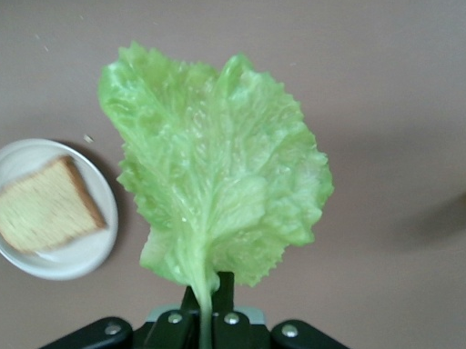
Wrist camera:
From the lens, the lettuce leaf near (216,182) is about 0.157 meters away.
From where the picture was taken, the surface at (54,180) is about 0.468 meters away.
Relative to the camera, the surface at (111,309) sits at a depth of 0.539 meters.
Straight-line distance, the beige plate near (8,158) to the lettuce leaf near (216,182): 0.450 meters.
